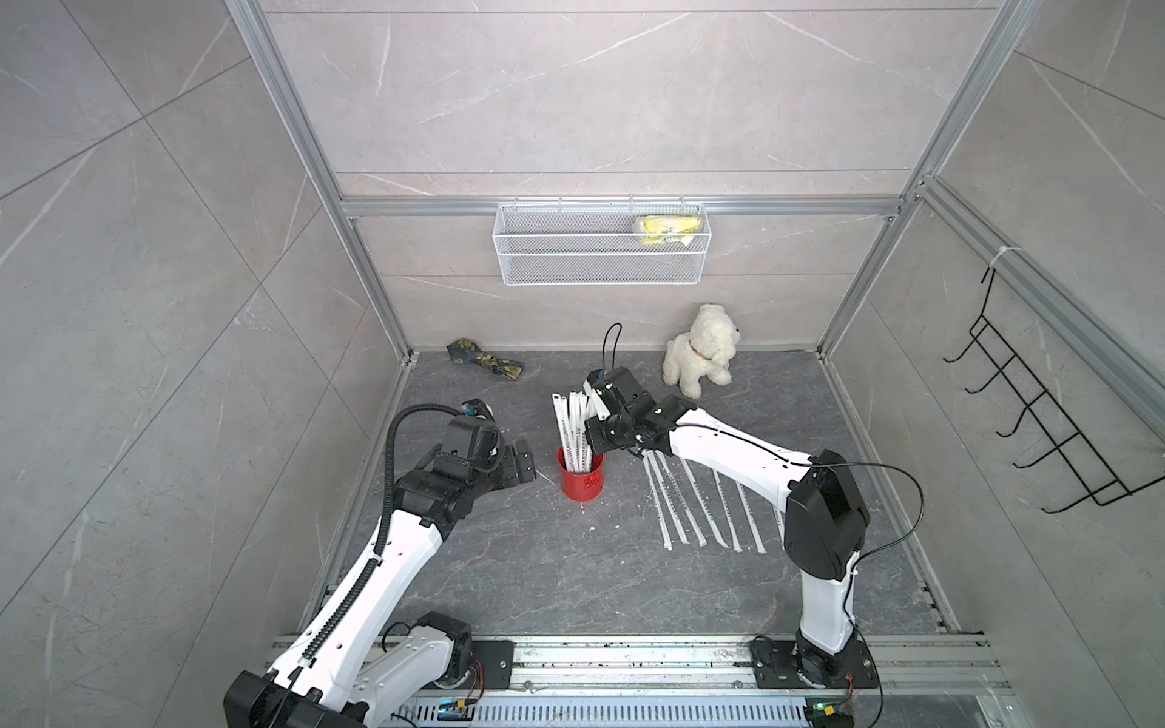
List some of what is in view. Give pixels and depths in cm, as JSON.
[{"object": "yellow sponge in basket", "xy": [656, 232], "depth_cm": 86.7}, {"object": "white wire mesh basket", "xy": [631, 239], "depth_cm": 91.8}, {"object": "camouflage cloth piece", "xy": [465, 350], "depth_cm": 117.9}]
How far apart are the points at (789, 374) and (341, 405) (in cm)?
110.9
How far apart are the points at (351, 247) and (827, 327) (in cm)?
122.1
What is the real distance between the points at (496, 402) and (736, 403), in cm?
60.9
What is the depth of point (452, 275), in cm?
108.2
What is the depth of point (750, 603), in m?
0.820
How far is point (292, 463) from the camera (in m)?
0.816
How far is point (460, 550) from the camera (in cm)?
88.3
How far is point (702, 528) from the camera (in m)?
0.908
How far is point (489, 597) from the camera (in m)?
0.827
